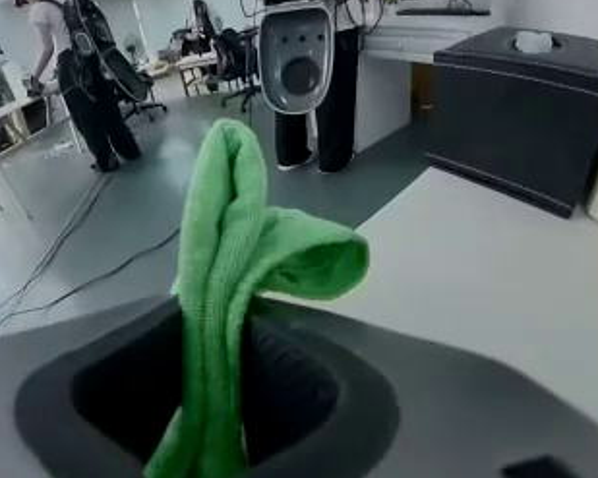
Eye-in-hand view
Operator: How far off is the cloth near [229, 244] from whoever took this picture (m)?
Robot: About 0.096m.
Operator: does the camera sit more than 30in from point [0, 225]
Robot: Yes.
